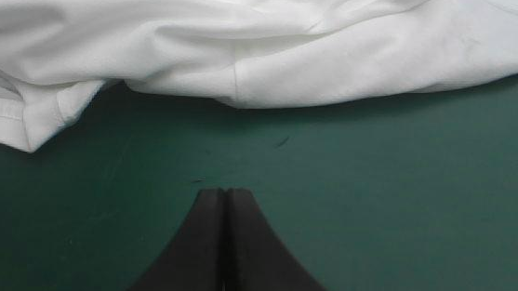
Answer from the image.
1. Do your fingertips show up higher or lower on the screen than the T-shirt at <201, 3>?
lower
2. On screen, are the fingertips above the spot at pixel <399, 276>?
yes
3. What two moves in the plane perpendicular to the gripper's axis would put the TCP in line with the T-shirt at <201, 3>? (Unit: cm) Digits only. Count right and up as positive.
[-1.1, 3.9]
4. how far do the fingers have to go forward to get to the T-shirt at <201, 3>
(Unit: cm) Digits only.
12.3
